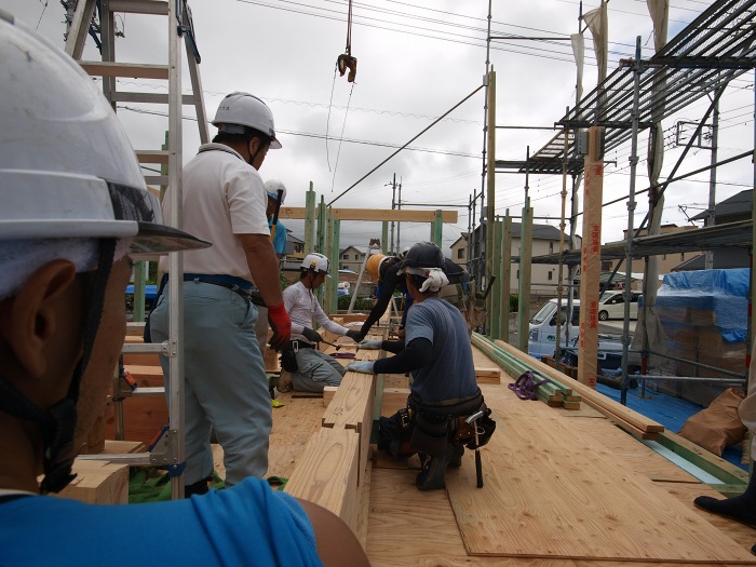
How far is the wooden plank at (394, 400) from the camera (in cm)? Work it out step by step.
Edge pixels: (381, 402), (406, 402)
True size ≈ 23.1 cm
Size in the image = 406 − 381 = 25 px
Focal length ≈ 480 px
Distance from the camera = focal length × true size / size in the image = 480 × 23.1 / 25 = 443.5 cm
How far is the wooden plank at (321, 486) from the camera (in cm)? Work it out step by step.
Edge pixels: (352, 429), (352, 530)
True size ≈ 33.3 cm
Size in the image = 530 − 429 = 101 px
Distance from the camera = focal length × true size / size in the image = 480 × 33.3 / 101 = 158.3 cm
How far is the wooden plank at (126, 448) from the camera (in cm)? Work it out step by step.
Edge pixels: (104, 446), (145, 448)
True size ≈ 21.2 cm
Size in the image = √((145 − 104)² + (448 − 446)²) = 41 px
Distance from the camera = focal length × true size / size in the image = 480 × 21.2 / 41 = 248.2 cm
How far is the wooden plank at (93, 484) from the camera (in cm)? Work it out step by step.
Edge pixels: (58, 494), (128, 499)
True size ≈ 23.8 cm
Size in the image = √((128 − 58)² + (499 − 494)²) = 70 px
Distance from the camera = focal length × true size / size in the image = 480 × 23.8 / 70 = 163.2 cm
